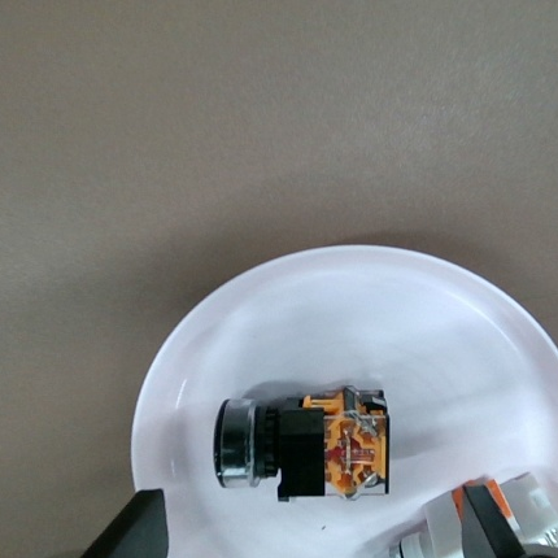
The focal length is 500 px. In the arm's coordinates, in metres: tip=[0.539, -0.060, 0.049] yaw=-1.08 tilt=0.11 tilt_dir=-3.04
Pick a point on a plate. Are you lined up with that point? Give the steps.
Plate: pixel (397, 321)
Where the gripper would land: (321, 447)
Gap right in the image ≈ 0.031 m
Gap up in the image ≈ 0.045 m
Image right, in the arm's axes = (cos(yaw), sin(yaw)) = (cos(-1.08), sin(-1.08)) = (0.471, -0.882)
Image up, in the arm's axes = (-sin(yaw), cos(yaw)) = (0.882, 0.471)
Move = gap right × image right + gap up × image up = 0.031 × (0.471, -0.882) + 0.045 × (0.882, 0.471) = (0.054, -0.006) m
Target = tip + move = (0.539, -0.060) + (0.054, -0.006) = (0.593, -0.066) m
Length of the move = √(0.054² + (-0.006)²) = 0.054 m
Lined up (within 0.02 m)? 0.054 ≥ 0.02, so no
